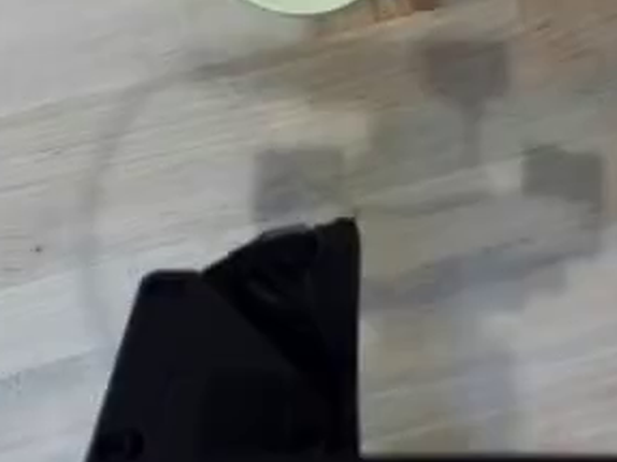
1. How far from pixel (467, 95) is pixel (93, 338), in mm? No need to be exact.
251
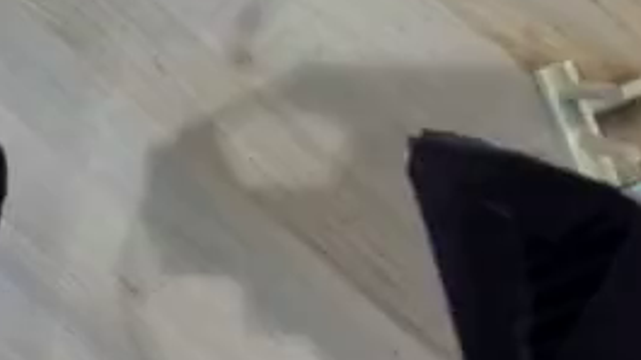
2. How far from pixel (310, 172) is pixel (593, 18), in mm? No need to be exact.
156
